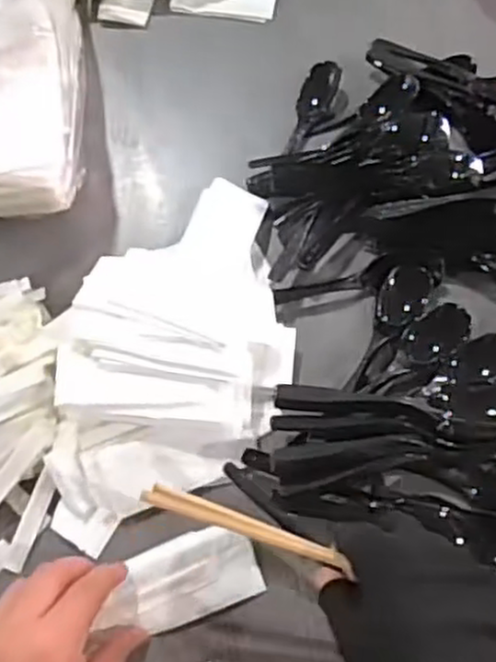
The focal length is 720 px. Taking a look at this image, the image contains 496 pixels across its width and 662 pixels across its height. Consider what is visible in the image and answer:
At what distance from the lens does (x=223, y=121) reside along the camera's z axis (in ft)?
1.996

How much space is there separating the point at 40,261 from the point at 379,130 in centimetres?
28.1

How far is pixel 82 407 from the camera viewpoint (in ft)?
1.502

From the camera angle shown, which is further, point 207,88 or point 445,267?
point 207,88

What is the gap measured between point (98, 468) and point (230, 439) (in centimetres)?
8.7

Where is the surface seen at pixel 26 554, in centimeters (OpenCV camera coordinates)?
(-14.0, 14.0, 47.1)

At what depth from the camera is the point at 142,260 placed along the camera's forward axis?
49.7 centimetres

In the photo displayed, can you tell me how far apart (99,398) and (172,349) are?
0.055 m

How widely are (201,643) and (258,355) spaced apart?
0.589 feet

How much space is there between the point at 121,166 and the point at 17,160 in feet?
0.330

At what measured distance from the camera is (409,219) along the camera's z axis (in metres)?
0.537

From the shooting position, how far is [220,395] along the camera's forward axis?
18.58 inches

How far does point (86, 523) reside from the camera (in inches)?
18.58

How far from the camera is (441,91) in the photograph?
58.0 cm

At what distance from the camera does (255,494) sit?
1.444 ft

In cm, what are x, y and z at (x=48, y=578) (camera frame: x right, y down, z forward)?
(-10.8, 13.3, 40.4)

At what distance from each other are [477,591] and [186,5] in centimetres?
52.9

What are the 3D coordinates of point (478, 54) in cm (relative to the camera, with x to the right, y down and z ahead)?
(20.4, -24.5, 62.3)

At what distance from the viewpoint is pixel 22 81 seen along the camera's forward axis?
49.5 centimetres
